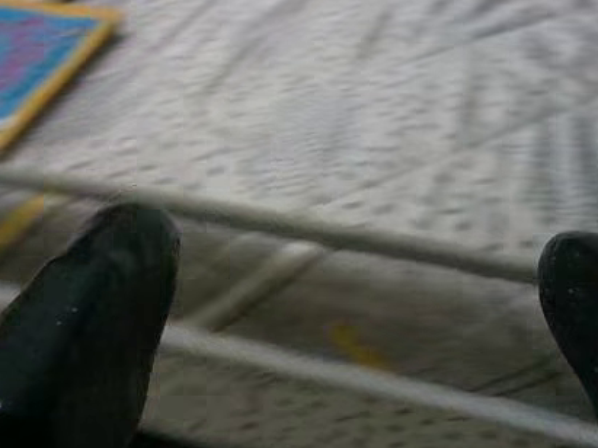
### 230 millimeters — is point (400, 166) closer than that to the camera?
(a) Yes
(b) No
(b) No

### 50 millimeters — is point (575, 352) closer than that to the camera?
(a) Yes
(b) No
(b) No

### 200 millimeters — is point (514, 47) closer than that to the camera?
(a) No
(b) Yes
(a) No

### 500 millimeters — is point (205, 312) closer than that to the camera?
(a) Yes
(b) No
(a) Yes

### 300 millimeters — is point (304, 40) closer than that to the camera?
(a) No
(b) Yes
(a) No

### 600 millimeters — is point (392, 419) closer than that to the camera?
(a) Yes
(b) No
(a) Yes

